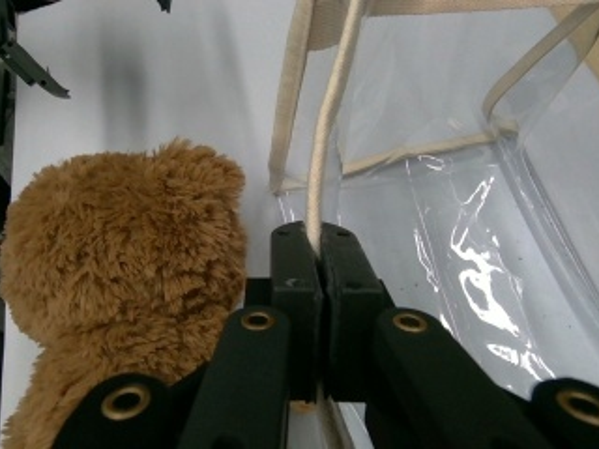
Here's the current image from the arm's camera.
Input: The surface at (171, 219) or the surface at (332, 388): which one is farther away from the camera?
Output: The surface at (171, 219).
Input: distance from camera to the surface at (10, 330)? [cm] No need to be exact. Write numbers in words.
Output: Twenty-nine centimetres.
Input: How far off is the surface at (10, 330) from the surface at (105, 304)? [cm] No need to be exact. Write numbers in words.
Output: Eighteen centimetres.
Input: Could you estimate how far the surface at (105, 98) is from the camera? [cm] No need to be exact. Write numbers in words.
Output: Thirty-seven centimetres.
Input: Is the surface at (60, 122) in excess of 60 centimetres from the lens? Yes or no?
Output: No.
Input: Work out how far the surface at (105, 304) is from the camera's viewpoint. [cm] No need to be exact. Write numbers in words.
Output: Eighteen centimetres.
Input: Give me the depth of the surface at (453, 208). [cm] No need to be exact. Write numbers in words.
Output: Thirty-two centimetres.
